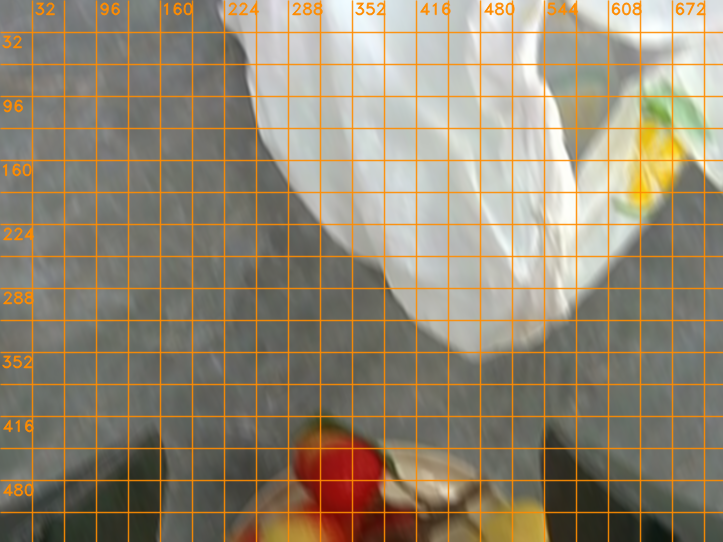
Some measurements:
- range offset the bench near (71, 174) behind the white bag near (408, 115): 91 mm
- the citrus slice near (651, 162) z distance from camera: 473 mm
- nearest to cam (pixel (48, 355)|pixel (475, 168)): pixel (475, 168)
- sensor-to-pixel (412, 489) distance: 450 mm
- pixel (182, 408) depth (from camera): 451 mm
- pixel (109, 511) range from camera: 114 mm
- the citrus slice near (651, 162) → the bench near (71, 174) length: 353 mm
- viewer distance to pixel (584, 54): 516 mm
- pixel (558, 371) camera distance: 507 mm
